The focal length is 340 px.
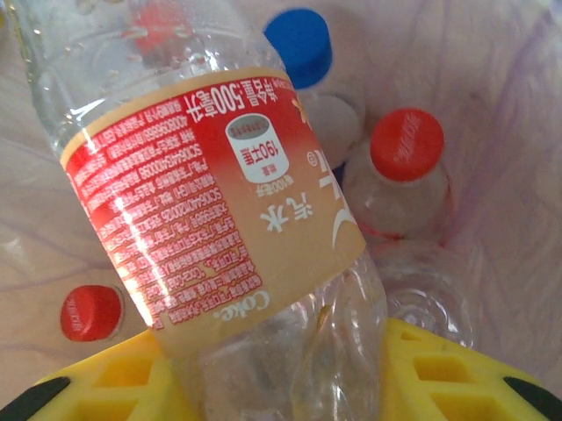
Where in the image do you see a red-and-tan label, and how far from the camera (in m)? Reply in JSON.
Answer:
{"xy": [212, 202], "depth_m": 0.061}

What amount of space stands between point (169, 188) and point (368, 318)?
0.045 meters

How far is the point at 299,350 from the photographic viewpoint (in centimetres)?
6.2

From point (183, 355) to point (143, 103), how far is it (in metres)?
0.046

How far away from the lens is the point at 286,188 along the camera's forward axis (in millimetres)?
65

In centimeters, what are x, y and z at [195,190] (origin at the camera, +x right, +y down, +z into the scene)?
(-1.5, -0.4, 6.0)

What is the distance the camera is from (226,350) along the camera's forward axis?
0.061m

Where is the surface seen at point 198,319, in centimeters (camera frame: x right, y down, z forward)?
(-1.5, 1.9, 6.0)

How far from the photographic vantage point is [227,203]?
61 mm

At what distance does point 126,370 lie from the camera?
6.5cm

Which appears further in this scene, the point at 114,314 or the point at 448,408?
the point at 114,314

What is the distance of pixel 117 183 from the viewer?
6.2 centimetres

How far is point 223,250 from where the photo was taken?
6.0 cm

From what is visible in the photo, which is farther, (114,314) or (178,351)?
(114,314)

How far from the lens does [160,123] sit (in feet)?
0.198

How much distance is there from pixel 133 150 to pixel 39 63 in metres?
0.032

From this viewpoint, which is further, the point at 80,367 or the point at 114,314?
the point at 114,314
